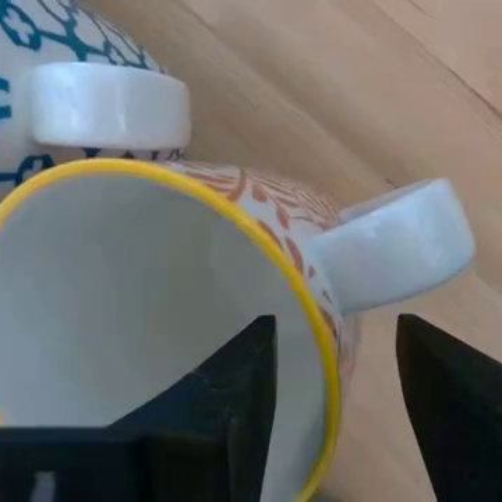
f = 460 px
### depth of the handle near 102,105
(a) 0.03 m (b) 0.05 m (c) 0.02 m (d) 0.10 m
(d) 0.10 m

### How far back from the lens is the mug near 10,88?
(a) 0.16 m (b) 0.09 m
(b) 0.09 m

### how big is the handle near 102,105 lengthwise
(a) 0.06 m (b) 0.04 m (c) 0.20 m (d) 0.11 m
(b) 0.04 m

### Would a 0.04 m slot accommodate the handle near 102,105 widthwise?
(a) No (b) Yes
(b) Yes

